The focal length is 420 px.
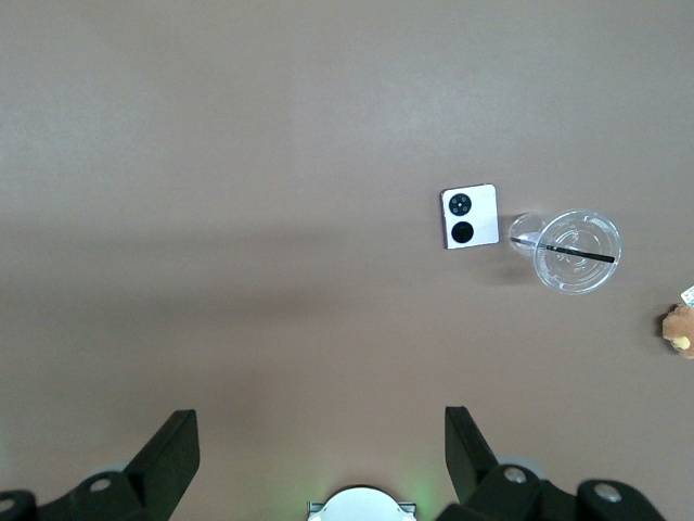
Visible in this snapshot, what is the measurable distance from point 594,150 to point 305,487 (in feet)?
2.27

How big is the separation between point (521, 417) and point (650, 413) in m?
0.20

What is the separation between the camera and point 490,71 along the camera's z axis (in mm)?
560

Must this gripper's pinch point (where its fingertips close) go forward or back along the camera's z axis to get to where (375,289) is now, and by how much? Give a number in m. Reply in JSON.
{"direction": "forward", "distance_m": 0.466}

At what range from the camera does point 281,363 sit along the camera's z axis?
66.0cm

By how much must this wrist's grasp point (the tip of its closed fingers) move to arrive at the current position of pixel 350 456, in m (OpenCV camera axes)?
(0.013, 0.262, 0.528)

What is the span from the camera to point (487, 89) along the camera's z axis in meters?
0.56

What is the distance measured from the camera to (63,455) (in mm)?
707

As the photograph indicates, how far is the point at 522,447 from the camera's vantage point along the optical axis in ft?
2.23

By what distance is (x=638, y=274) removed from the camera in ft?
2.01

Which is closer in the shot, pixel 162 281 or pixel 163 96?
pixel 163 96

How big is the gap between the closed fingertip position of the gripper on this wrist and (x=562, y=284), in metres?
0.41

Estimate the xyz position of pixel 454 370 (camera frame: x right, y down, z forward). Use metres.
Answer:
(0.164, 0.169, 0.654)

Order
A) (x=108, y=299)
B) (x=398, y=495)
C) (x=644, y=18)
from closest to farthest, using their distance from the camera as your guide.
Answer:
1. (x=644, y=18)
2. (x=108, y=299)
3. (x=398, y=495)

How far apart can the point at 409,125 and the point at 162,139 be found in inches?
13.75

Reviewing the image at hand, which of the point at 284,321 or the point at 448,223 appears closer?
the point at 448,223

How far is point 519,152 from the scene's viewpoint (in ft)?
1.91

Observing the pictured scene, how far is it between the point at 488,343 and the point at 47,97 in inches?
28.92

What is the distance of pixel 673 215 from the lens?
1.943 ft

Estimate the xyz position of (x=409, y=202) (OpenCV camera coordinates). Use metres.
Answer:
(0.085, -0.085, 0.601)

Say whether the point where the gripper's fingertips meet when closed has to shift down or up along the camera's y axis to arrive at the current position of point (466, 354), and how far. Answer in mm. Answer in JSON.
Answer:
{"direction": "down", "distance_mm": 83}

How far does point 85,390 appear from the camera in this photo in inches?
26.74

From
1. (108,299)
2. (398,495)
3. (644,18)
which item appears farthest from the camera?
(398,495)

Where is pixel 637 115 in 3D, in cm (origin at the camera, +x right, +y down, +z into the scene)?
(39.1, -20.0, 56.6)

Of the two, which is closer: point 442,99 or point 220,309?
point 442,99

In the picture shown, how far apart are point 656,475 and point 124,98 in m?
1.01

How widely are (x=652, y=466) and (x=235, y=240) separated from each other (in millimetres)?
757
